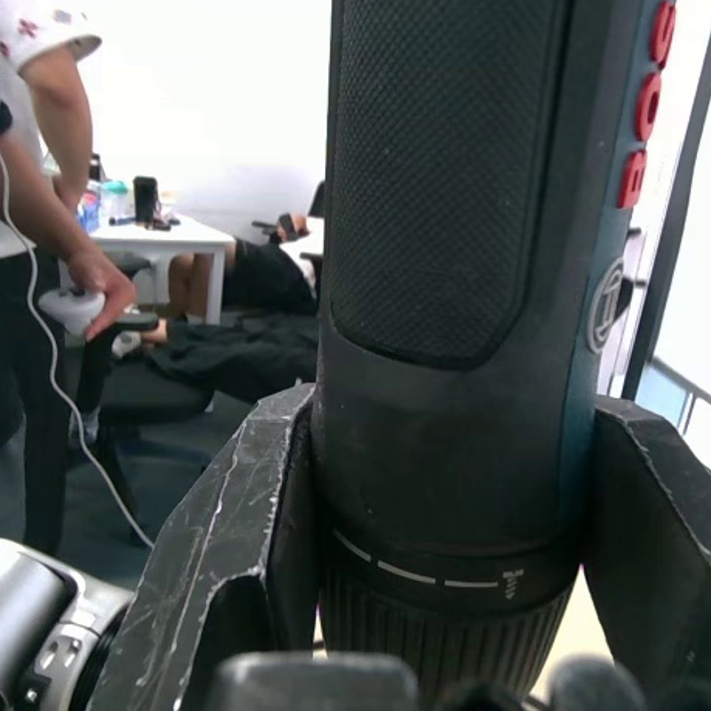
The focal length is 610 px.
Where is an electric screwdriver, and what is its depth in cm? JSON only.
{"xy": [498, 90], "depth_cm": 5.6}
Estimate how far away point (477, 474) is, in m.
0.07
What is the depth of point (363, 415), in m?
0.07
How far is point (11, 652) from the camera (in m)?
0.25
